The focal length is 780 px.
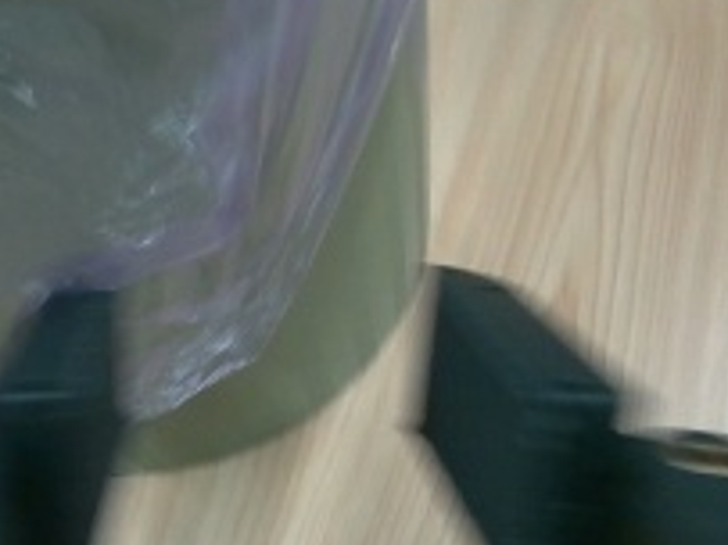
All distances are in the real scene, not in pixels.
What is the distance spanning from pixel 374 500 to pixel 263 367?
1.75 inches

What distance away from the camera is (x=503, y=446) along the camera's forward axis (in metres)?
0.085

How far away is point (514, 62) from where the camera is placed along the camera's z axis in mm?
287

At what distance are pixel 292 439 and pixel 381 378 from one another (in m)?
0.030

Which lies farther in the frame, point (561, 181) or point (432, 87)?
point (432, 87)

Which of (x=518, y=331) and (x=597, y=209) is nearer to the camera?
(x=518, y=331)

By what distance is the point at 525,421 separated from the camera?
8.1 cm

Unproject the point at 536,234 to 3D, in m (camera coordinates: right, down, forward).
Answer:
(0.048, -0.011, 0.241)

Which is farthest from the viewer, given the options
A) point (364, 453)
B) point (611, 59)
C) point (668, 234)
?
point (611, 59)

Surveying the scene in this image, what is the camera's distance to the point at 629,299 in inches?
8.79

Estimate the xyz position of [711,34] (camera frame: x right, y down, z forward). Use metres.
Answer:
(0.108, -0.075, 0.277)

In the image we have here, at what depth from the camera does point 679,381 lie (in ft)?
0.680

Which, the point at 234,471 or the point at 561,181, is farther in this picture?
the point at 561,181

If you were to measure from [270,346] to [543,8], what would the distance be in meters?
0.181

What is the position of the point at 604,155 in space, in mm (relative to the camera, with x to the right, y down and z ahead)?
(70, -35, 255)

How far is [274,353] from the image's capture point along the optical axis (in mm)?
189

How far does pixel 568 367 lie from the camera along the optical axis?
86 millimetres

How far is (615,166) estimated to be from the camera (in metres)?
0.252

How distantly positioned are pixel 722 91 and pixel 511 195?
7.0cm

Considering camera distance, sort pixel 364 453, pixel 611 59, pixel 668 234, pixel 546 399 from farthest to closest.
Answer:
pixel 611 59 > pixel 668 234 > pixel 364 453 > pixel 546 399

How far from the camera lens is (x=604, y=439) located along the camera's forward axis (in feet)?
0.269

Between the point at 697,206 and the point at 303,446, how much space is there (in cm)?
12.8
